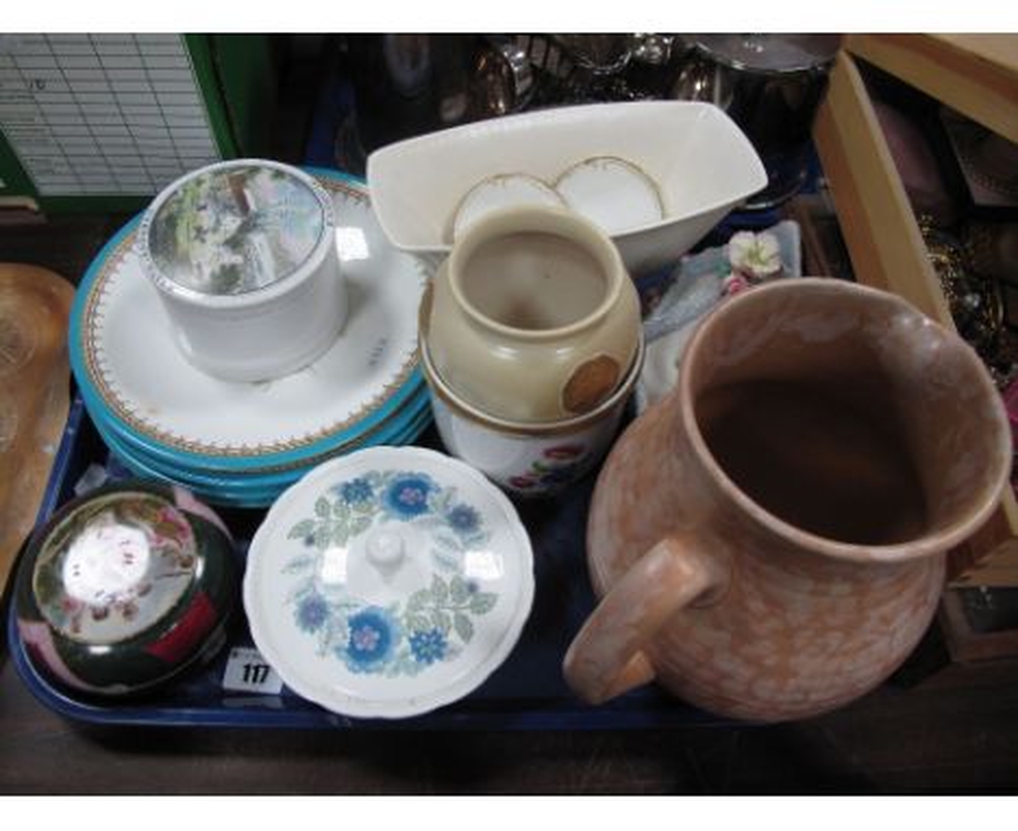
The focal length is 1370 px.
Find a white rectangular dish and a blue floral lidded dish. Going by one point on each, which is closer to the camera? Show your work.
White rectangular dish: pixel (551, 149), depth ~ 88.8 cm
Blue floral lidded dish: pixel (388, 584), depth ~ 76.6 cm
Comparison: 76.6 < 88.8
Answer: blue floral lidded dish
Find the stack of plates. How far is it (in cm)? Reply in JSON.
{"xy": [253, 414], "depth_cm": 82.4}
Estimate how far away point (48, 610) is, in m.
0.73
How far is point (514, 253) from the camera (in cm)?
76.3
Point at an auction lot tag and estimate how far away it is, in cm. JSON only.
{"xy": [251, 673], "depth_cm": 78.2}
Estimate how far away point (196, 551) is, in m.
0.75
